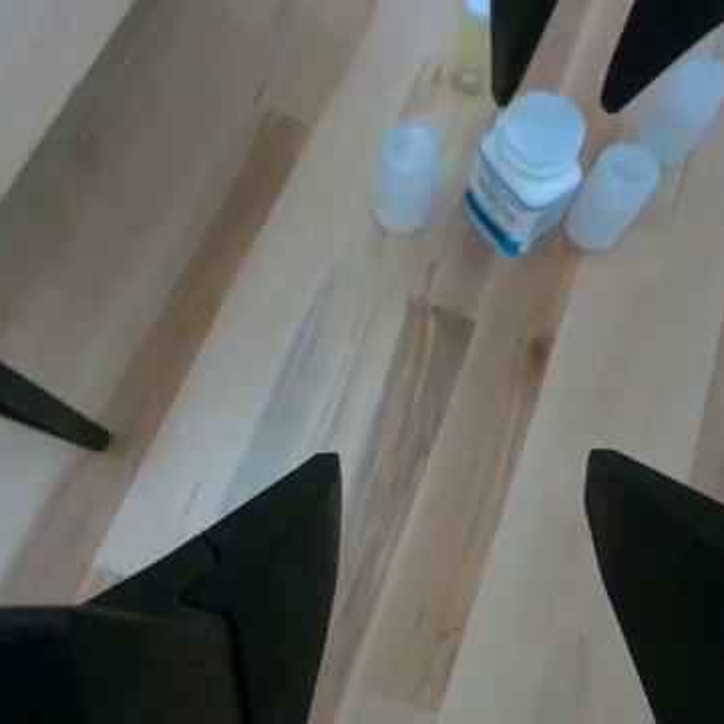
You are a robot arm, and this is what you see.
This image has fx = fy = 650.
Which is positioned closer to the gripper's fingertips, the small yellow bottle located at (471, 57) or the white labelled bottle located at (624, 177)? Answer: white labelled bottle
Hey, if I want the gripper to keep clear of the white medicine bottle located at (525, 177), should it head down or up in the picture? Answer: down
Is a rightward move of the white medicine bottle located at (525, 177) required to bring it in line with the stationary gripper? Answer: no
